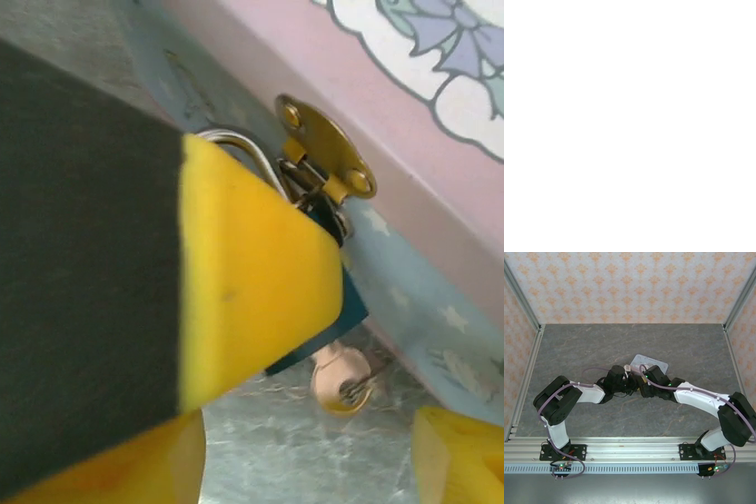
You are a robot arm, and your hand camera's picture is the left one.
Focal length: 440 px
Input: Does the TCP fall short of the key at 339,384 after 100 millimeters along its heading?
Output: No
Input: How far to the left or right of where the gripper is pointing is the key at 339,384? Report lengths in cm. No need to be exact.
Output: Right 1 centimeter
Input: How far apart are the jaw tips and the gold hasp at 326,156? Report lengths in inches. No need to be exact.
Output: About 2 inches
